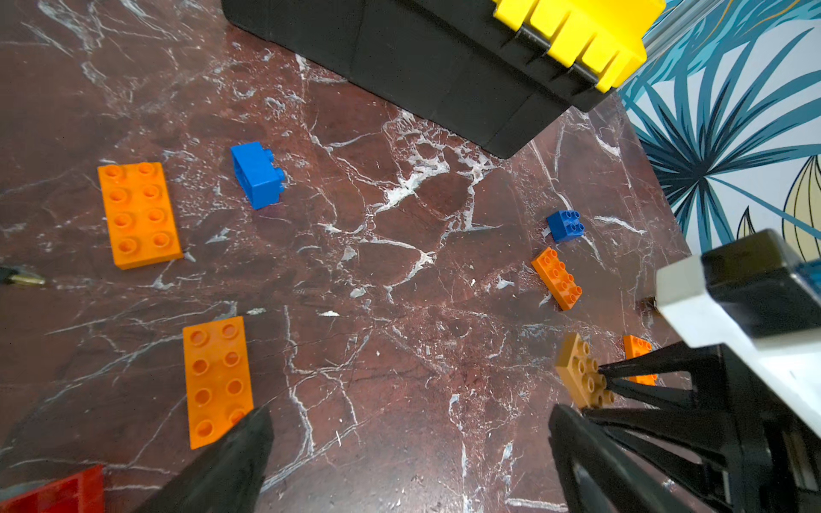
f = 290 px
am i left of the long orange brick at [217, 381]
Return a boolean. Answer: false
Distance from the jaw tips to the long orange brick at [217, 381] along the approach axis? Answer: 5.9 cm
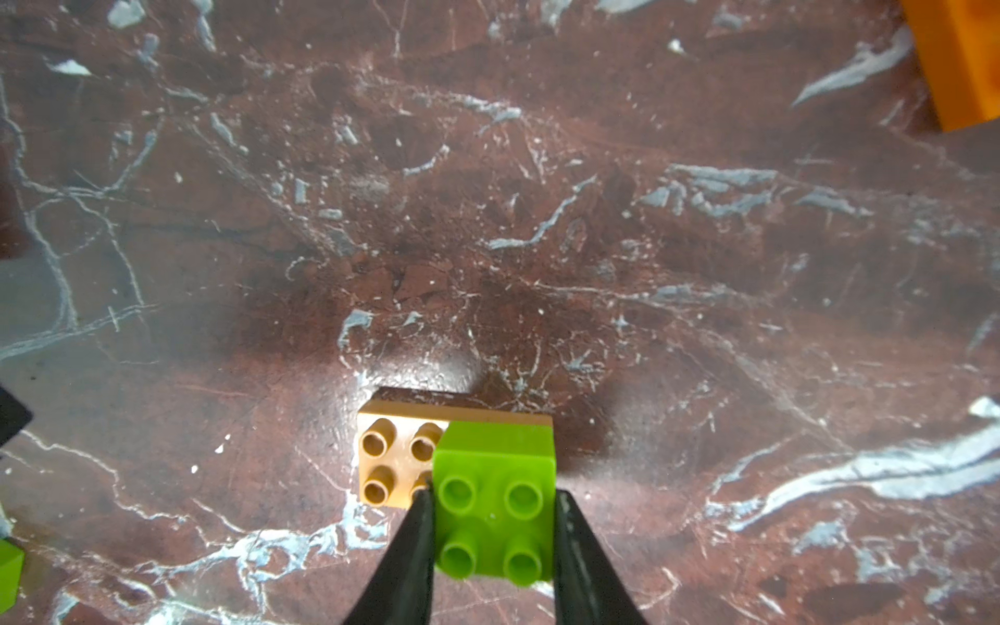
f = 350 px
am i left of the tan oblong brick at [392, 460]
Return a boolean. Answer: false
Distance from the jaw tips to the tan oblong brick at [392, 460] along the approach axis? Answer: 2.0 cm
